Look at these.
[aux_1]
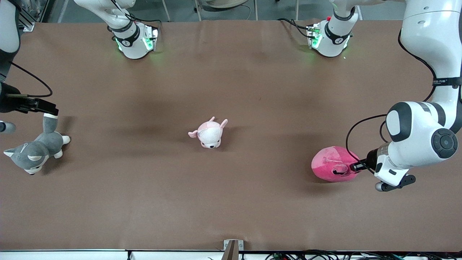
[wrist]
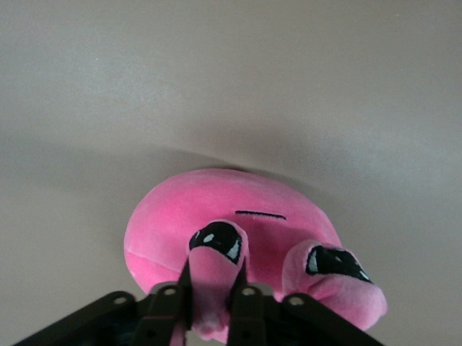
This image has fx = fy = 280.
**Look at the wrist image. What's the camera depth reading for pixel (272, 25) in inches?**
10.7

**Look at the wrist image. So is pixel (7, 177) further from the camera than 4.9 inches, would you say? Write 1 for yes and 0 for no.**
1

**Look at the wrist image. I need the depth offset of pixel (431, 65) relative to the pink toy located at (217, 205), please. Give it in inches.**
3.8

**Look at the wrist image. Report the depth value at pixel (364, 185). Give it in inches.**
12.5

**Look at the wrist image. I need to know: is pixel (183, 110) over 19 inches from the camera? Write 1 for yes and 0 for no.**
0

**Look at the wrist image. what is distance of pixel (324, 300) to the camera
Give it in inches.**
5.5

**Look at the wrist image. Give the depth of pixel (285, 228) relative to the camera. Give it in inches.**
7.4

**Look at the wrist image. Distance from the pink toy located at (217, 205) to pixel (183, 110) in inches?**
5.0

